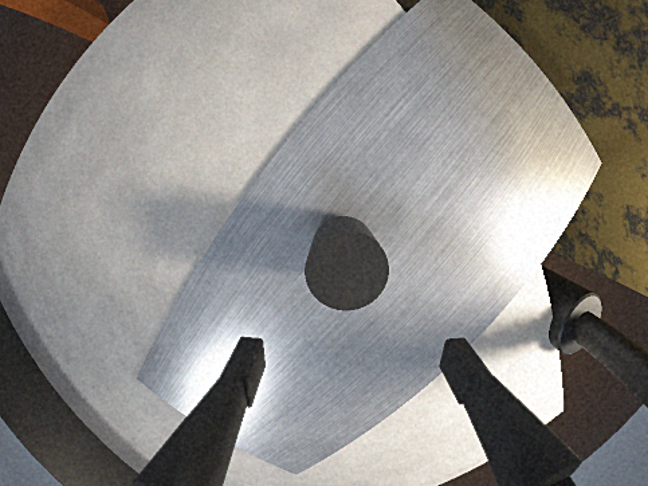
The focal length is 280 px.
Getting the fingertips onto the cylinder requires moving 0 cm to the left, 1 cm up and 8 cm forward.
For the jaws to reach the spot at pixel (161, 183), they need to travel 17 cm to the left, 7 cm up and 15 cm forward.
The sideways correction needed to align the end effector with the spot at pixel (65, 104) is 35 cm to the left.
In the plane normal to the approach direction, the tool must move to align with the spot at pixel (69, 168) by 33 cm to the left and 10 cm up.
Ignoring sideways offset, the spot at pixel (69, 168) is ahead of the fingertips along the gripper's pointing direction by 15 cm.
